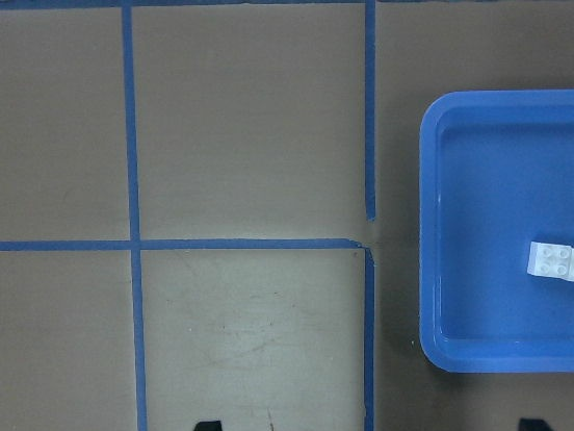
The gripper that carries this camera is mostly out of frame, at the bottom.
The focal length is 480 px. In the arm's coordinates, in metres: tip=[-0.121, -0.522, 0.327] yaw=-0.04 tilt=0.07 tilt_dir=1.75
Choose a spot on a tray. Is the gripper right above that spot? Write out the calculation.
Tray: at (432, 208)
Where the gripper would land: (355, 292)
Offset right in the picture ≈ 0.074 m
Offset up in the picture ≈ 0.083 m
Picture right, in the arm's axes = (cos(yaw), sin(yaw)) = (cos(-0.04), sin(-0.04)) = (0.999, -0.040)
Picture up, in the arm's axes = (-sin(yaw), cos(yaw)) = (0.040, 0.999)
Move = offset right × picture right + offset up × picture up = 0.074 × (0.999, -0.040) + 0.083 × (0.040, 0.999) = (0.077, 0.080) m
Target = tip + move = (-0.121, -0.522) + (0.077, 0.080) = (-0.044, -0.442) m
Length of the move = √(0.077² + 0.080²) = 0.111 m
Lined up (within 0.02 m)? 0.111 ≥ 0.02, so no
